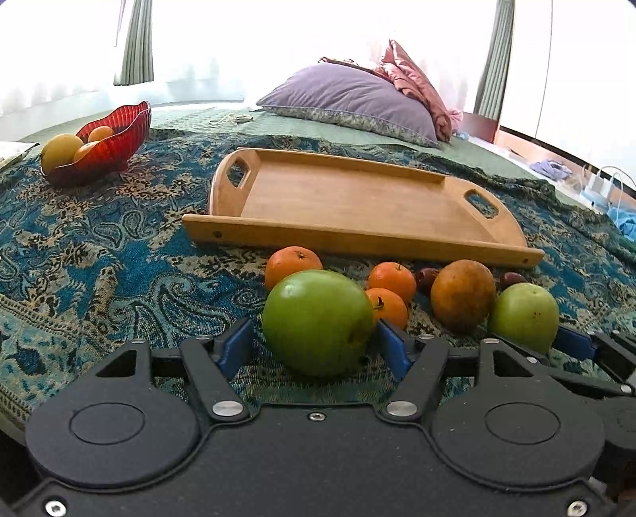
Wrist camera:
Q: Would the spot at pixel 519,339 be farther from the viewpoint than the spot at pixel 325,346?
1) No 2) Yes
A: 2) Yes
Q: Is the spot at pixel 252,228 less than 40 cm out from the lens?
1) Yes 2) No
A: 1) Yes
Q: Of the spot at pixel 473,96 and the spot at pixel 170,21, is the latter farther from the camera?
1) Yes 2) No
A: 2) No
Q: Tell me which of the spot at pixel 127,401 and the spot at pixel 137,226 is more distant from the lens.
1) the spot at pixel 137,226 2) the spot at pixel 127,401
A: 1) the spot at pixel 137,226
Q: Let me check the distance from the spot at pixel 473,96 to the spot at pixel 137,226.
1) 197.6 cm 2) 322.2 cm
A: 1) 197.6 cm
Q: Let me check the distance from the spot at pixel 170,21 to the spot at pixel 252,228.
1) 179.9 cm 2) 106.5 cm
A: 1) 179.9 cm
